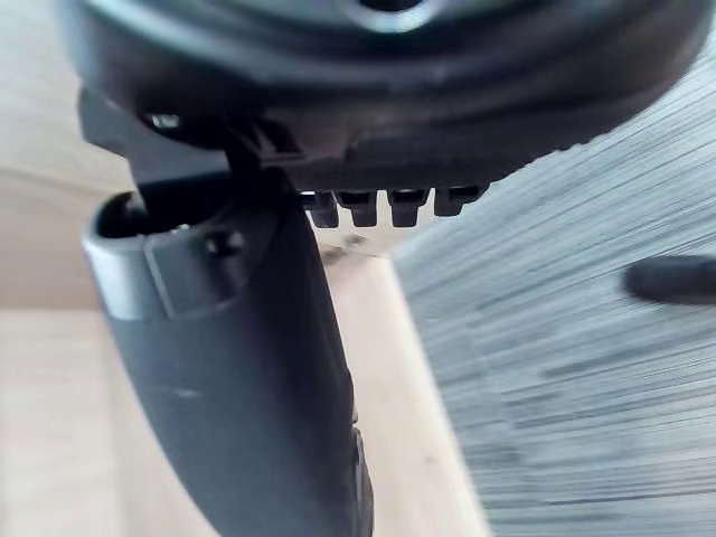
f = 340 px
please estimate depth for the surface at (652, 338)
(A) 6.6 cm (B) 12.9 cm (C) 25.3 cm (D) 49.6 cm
(D) 49.6 cm
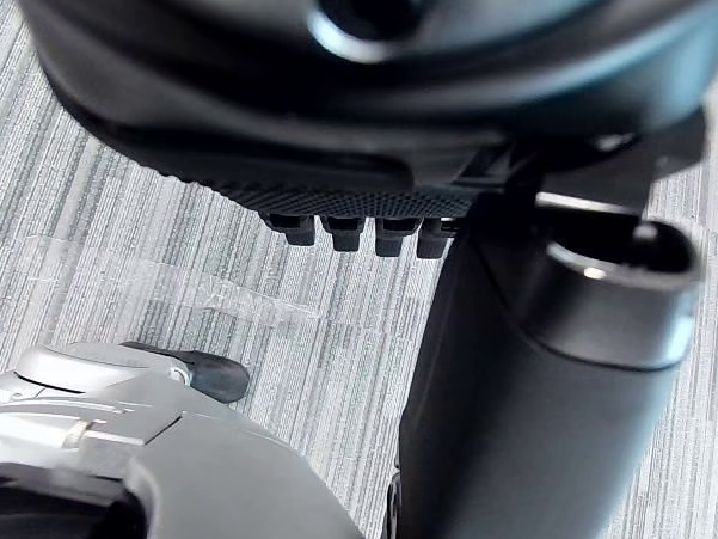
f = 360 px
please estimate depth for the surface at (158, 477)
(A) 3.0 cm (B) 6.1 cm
(B) 6.1 cm
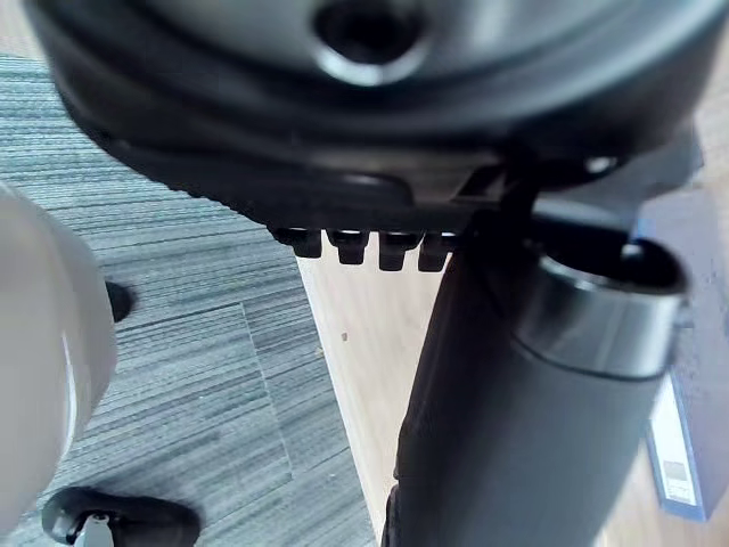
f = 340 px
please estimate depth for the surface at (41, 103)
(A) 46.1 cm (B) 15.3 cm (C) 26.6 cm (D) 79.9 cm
(A) 46.1 cm
